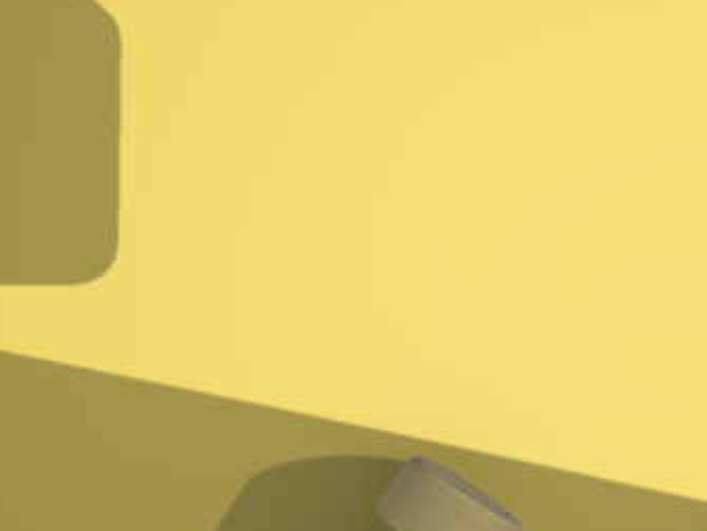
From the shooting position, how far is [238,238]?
13.9 centimetres

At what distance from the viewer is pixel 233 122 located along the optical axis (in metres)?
0.139

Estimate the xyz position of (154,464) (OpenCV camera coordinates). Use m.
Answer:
(-0.030, 0.030, 0.138)

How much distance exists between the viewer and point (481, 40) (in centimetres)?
14.2

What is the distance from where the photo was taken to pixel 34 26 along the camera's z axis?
136mm

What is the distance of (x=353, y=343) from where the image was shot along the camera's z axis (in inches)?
5.55

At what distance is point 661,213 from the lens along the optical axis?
0.145 m

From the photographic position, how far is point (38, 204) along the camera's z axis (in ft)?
0.447

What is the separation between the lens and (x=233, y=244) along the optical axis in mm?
139

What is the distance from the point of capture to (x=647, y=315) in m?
0.145
